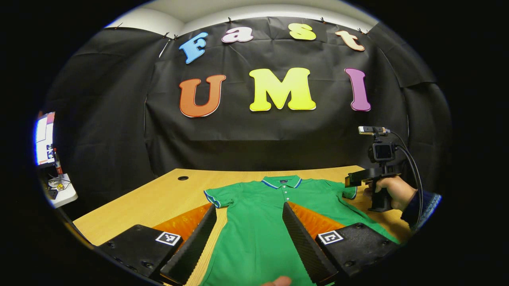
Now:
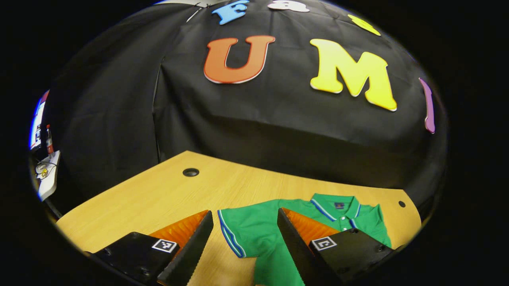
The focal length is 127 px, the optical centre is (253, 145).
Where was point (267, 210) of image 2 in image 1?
[232, 187]
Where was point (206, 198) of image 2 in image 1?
[196, 188]
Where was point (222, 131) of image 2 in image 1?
[199, 150]
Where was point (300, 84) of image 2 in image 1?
[244, 110]
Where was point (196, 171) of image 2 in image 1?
[186, 177]
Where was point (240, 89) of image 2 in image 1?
[207, 120]
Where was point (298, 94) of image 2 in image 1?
[244, 117]
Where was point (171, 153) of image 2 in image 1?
[164, 173]
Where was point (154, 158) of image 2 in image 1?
[150, 178]
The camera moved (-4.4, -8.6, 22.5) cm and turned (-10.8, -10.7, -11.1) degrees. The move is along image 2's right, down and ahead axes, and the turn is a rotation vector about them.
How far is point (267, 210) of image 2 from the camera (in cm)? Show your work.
Same point in image 1: (232, 187)
Lens distortion: too large to triangulate
Depth by eye ≈ 25.4 cm
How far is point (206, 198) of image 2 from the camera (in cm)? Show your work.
Same point in image 1: (196, 188)
Lens distortion: too large to triangulate
Depth by eye ≈ 27.9 cm
